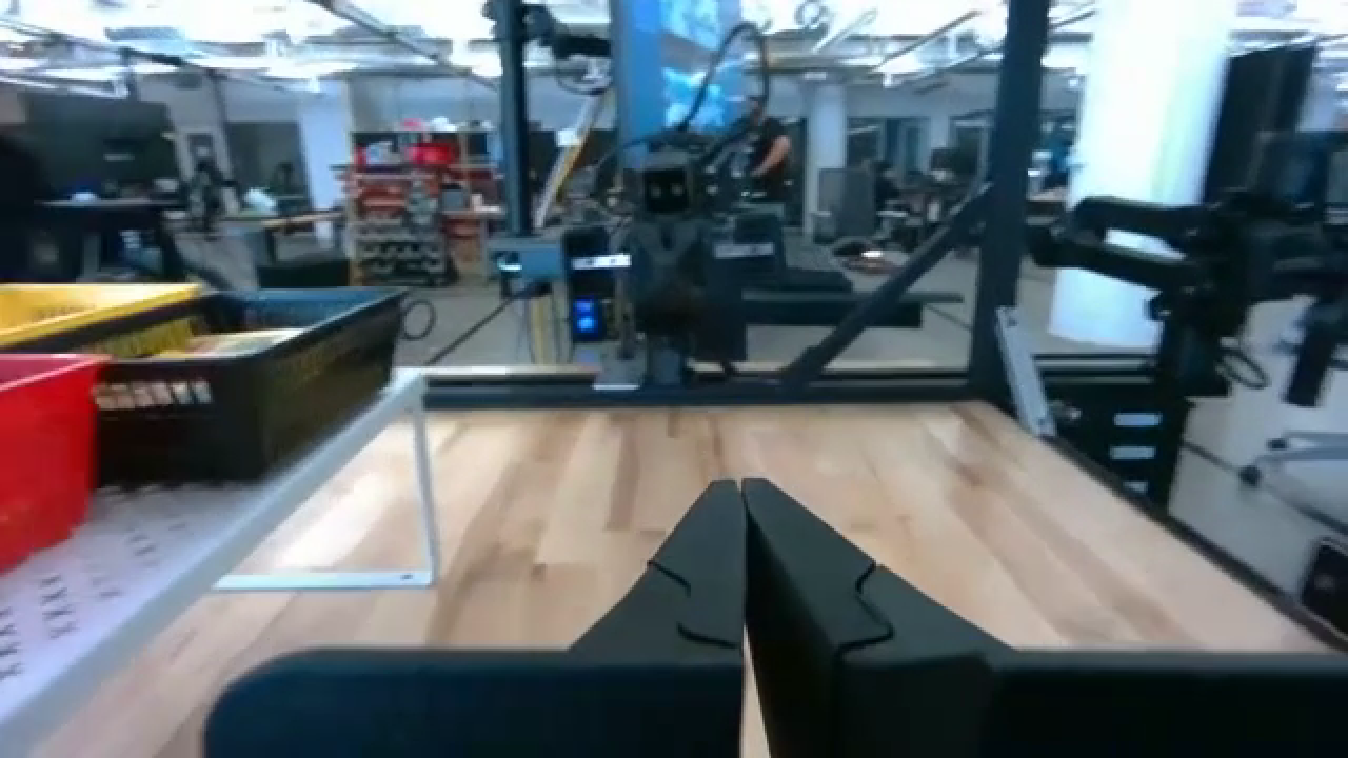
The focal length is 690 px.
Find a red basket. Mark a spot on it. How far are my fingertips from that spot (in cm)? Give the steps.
Where the fingertips would meet: at (742, 505), depth ~ 11.0 cm
Red basket: at (49, 413), depth ~ 20.8 cm
Forward = object depth - fingertip depth = 20.8 - 11.0 = 9.8 cm
Right of the fingertips ~ -20.4 cm
Down from the fingertips ~ -1.1 cm
Straight-line distance = sqrt(forward**2 + right**2 + down**2) = sqrt(9.8**2 + (-20.4)**2 + (-1.1)**2) = 22.7 cm
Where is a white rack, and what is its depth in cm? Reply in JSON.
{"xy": [100, 590], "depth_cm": 19.3}
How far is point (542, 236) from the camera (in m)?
1.221
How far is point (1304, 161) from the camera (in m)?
0.635
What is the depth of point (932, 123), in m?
3.970
